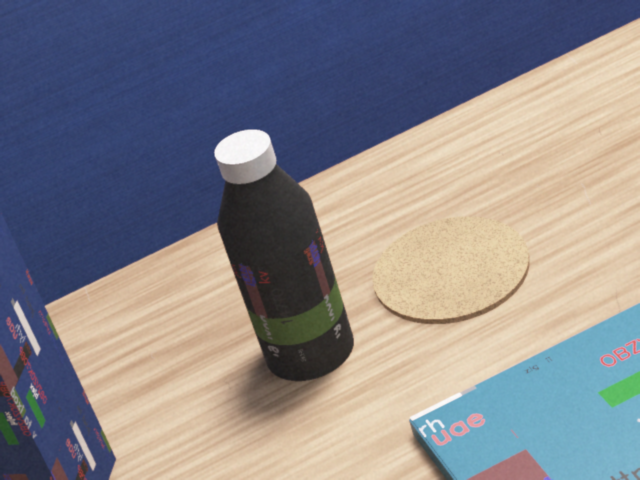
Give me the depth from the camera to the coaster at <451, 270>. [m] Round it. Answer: 0.88 metres
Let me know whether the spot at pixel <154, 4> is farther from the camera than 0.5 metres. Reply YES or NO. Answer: YES
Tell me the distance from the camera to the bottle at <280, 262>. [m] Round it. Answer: 0.79 metres
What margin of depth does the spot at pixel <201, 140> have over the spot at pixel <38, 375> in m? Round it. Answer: 0.44 metres
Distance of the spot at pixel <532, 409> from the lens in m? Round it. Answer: 0.76 metres
